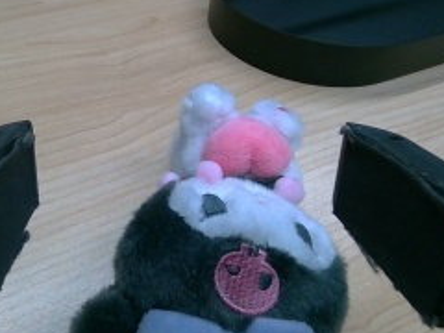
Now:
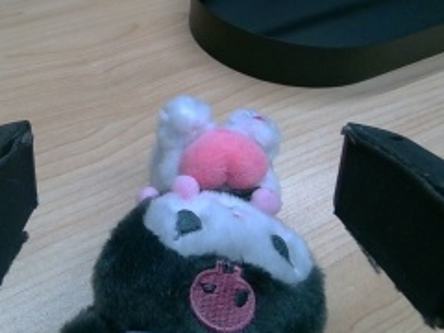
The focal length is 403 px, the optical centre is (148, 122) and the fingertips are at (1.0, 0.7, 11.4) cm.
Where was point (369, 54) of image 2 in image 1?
[389, 55]
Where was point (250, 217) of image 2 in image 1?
[274, 204]
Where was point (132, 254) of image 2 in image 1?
[157, 234]
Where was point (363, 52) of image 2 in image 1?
[383, 53]
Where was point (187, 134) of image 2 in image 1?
[212, 121]
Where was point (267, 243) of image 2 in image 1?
[291, 229]
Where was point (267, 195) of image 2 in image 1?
[291, 183]
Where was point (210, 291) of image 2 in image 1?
[234, 273]
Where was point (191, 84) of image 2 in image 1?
[210, 78]
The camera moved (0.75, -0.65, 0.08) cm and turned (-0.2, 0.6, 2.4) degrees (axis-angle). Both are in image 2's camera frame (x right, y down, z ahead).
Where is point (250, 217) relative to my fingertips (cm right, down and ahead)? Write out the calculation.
In image 1: (274, 204)
Lens distortion: small
Corrected for the turn = (274, 204) rotated by (0.2, -0.6, -2.4) degrees = (273, 197)
Disparity in x = 273 - 250 = 23 px
Pixels from centre = 273 - 148 = 125 px
Depth = (focal length * move right - pixels from centre * move ahead) / disparity = (403 * 0.75 - 125 * 0.08) / 23 = (302.25 - 10) / 23 = 292.25 / 23 = 12.7 cm
Right of the camera = (x - centre x) * depth / focal length = (250 - 148) * 12.7 / 403 = 3.2 cm
Down from the camera = (y - centre y) * depth / focal length = (217 - 122) * 12.7 / 403 = 3.0 cm
Offset = (right, down, depth) - fingertips = (3.2, 3.0, 12.7) - (1.0, 0.7, 11.4) = (2.2, 2.3, 1.3) cm
Between the fingers? no
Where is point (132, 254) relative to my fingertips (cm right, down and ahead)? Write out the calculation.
In image 1: (157, 234)
Lens distortion: small
Corrected for the turn = (157, 234) rotated by (0.2, -0.6, -2.4) degrees = (157, 232)
Disparity in x = 157 - 132 = 25 px
Pixels from centre = 157 - 148 = 9 px
Depth = (focal length * move right - pixels from centre * move ahead) / disparity = (403 * 0.75 - 9 * 0.08) / 25 = (302.25 - 0.72) / 25 = 301.53 / 25 = 12.1 cm
Right of the camera = (x - centre x) * depth / focal length = (132 - 148) * 12.1 / 403 = -0.5 cm
Down from the camera = (y - centre y) * depth / focal length = (254 - 122) * 12.1 / 403 = 4.0 cm
Offset = (right, down, depth) - fingertips = (-0.5, 4.0, 12.1) - (1.0, 0.7, 11.4) = (-1.5, 3.3, 0.7) cm
Between the fingers? no
